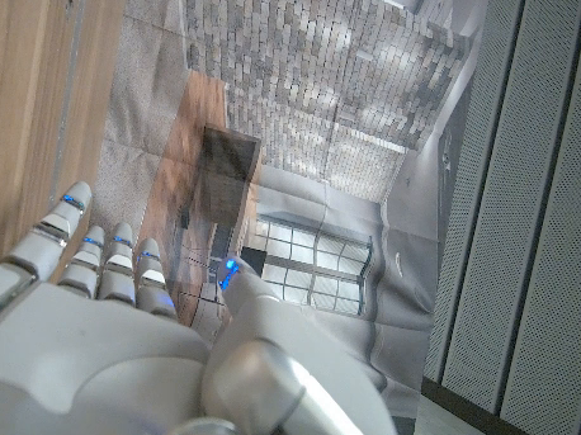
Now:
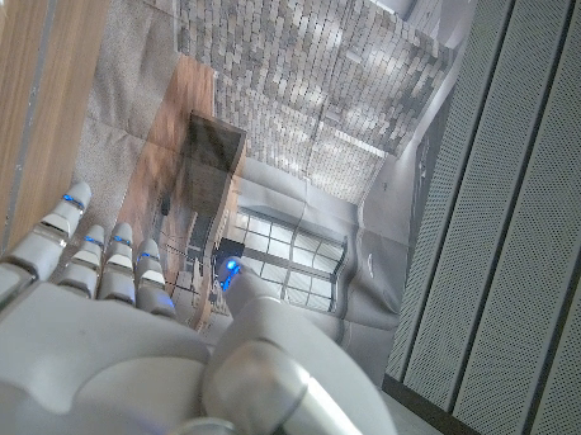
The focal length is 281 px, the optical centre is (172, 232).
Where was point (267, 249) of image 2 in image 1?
[289, 255]
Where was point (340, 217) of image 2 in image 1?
[363, 217]
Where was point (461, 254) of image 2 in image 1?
[492, 249]
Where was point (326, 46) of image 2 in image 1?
[336, 47]
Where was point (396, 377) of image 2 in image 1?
[434, 379]
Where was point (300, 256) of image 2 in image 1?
[323, 260]
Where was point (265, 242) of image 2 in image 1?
[287, 248]
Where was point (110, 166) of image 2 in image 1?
[129, 185]
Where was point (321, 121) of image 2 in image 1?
[336, 122]
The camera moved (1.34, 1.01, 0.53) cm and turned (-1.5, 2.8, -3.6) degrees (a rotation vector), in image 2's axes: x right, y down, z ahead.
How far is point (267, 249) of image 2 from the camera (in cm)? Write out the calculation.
Same point in image 1: (289, 255)
Lens distortion: small
With the camera's turn undone = (289, 255) rotated by (1.5, -2.8, 3.6) degrees = (272, 254)
Disparity in x = 272 - 267 = 5 px, too small to triangulate
Estimated depth ~ 61.8 cm
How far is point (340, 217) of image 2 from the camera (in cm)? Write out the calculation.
Same point in image 1: (363, 217)
Lens distortion: small
With the camera's turn undone = (363, 217) rotated by (1.5, -2.8, 3.6) degrees = (345, 221)
Disparity in x = 345 - 340 = 5 px, too small to triangulate
Estimated depth ~ 64.2 cm
